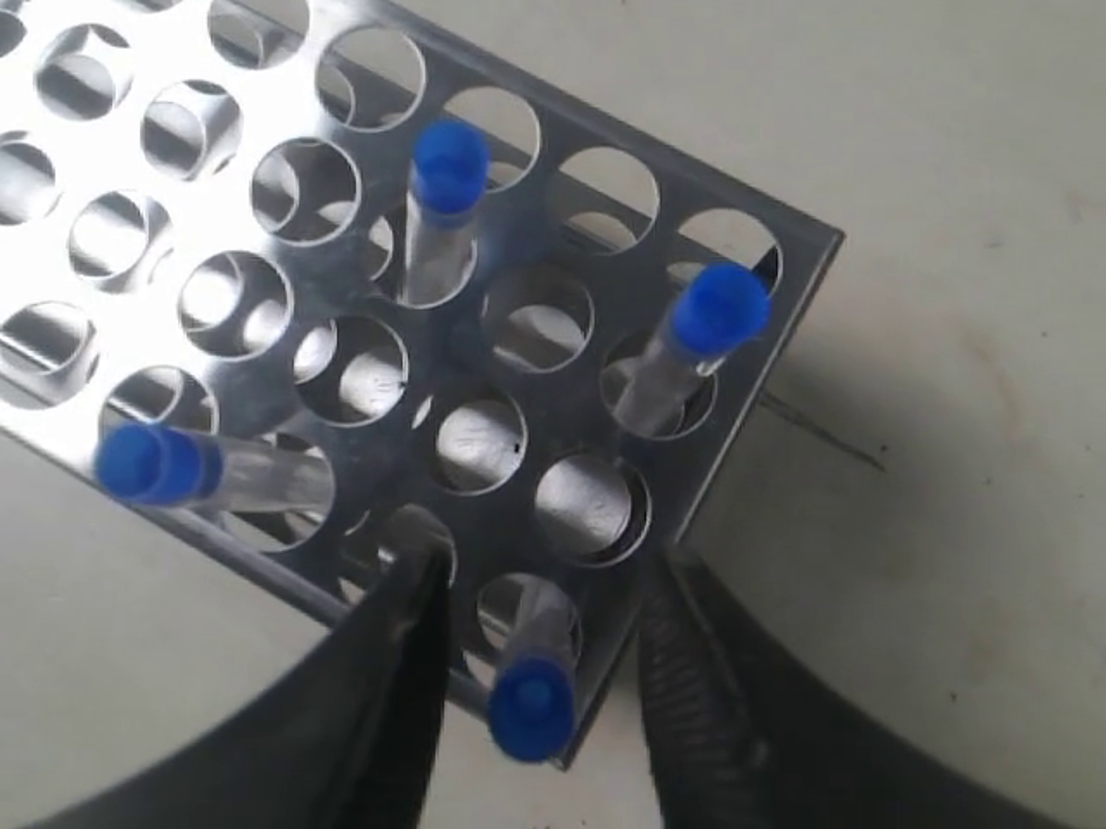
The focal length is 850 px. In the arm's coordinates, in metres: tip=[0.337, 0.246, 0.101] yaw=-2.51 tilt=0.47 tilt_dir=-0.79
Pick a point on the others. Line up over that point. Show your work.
Others: at (154, 465)
Going straight down, the gripper lands at: (557, 574)
Error right in the image ≈ -0.057 m
Error up in the image ≈ 0.019 m
Image right, in the arm's axes = (cos(yaw), sin(yaw)) = (cos(-2.51), sin(-2.51)) = (-0.807, -0.590)
Image up, in the arm's axes = (-sin(yaw), cos(yaw)) = (0.590, -0.807)
Move = error right · image right + error up · image up = -0.057 · (-0.807, -0.590) + 0.019 · (0.590, -0.807) = (0.057, 0.018) m
Target = tip + move = (0.337, 0.246) + (0.057, 0.018) = (0.394, 0.264) m
Distance to move = √(0.057² + 0.018²) = 0.060 m
Already lined up (within 0.02 m)? 0.060 ≥ 0.02, so no
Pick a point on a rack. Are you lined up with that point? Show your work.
Rack: at (795, 253)
Going straight down, the gripper lands at: (557, 574)
Error right in the image ≈ 0.043 m
Error up in the image ≈ 0.061 m
Image right, in the arm's axes = (cos(yaw), sin(yaw)) = (cos(-2.51), sin(-2.51)) = (-0.807, -0.590)
Image up, in the arm's axes = (-sin(yaw), cos(yaw)) = (0.590, -0.807)
Move = error right · image right + error up · image up = 0.043 · (-0.807, -0.590) + 0.061 · (0.590, -0.807) = (0.001, -0.075) m
Target = tip + move = (0.337, 0.246) + (0.001, -0.075) = (0.338, 0.171) m
Distance to move = √(0.001² + (-0.075)²) = 0.075 m
Lined up (within 0.02 m)? 0.075 ≥ 0.02, so no
